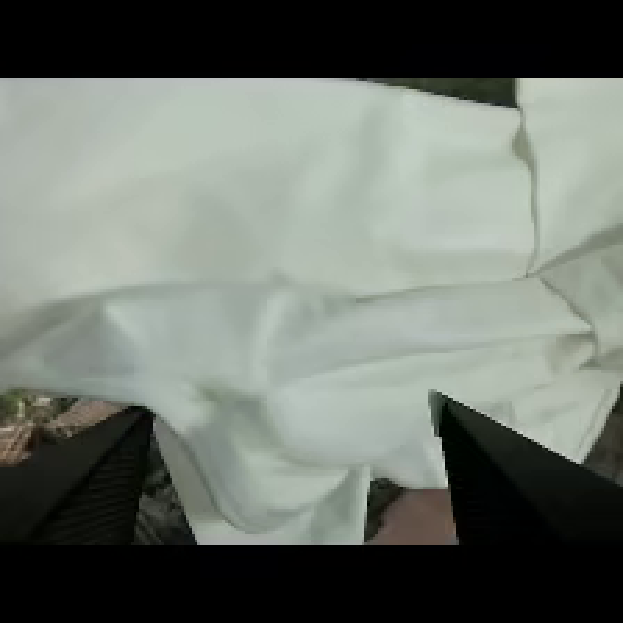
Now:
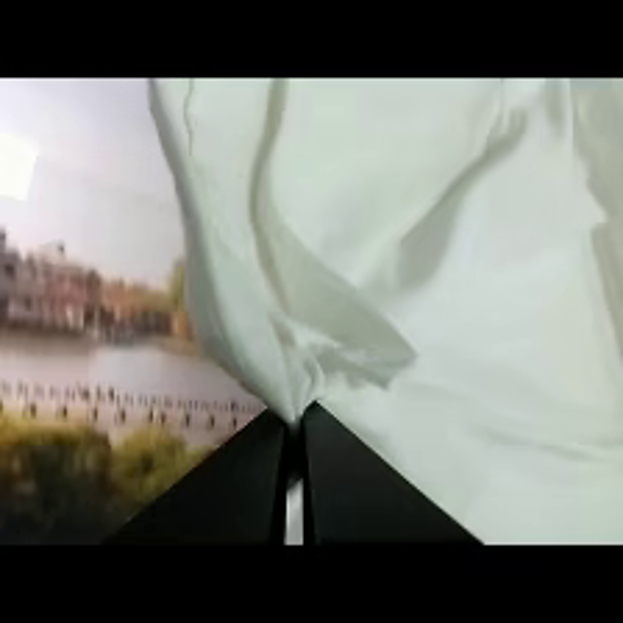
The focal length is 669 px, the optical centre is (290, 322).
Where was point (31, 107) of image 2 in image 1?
out of view
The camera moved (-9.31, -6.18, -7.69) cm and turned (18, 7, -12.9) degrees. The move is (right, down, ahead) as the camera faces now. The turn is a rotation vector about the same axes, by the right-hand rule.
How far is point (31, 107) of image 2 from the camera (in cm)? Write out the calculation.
In image 1: out of view, so can't triangulate
Depth ~ 25.1 cm
